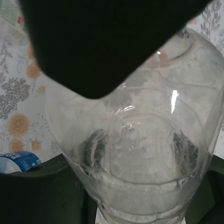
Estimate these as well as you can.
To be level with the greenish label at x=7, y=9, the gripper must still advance 237 millimeters.
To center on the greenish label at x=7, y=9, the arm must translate left.
